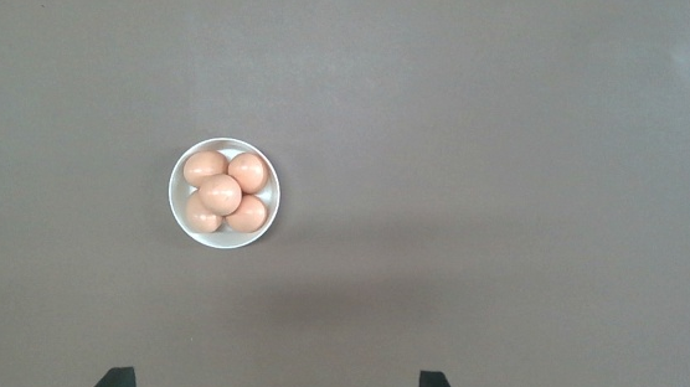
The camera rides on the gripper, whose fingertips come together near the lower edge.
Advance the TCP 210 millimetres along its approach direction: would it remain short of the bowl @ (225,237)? Yes.
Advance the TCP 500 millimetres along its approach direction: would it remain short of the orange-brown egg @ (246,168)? No.
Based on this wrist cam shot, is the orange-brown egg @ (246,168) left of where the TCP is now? Yes.
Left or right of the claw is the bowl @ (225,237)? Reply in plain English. Compared with the jaws, the bowl @ (225,237) is off to the left.
